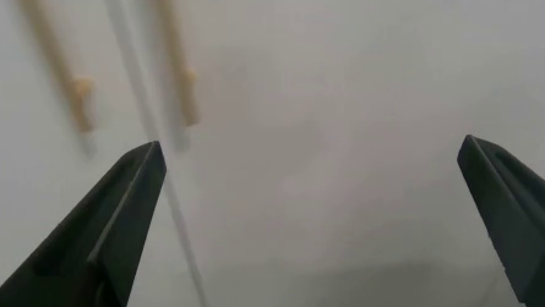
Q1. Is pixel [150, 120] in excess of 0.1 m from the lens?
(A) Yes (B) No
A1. (A)

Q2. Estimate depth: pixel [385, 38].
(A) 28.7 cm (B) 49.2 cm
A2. (A)

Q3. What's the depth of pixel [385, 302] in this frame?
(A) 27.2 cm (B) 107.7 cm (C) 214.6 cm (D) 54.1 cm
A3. (D)

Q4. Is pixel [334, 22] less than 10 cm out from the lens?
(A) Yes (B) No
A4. (B)

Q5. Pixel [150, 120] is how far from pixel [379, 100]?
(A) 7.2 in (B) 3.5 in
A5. (A)

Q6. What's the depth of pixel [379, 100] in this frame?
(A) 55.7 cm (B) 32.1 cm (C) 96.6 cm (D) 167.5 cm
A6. (B)

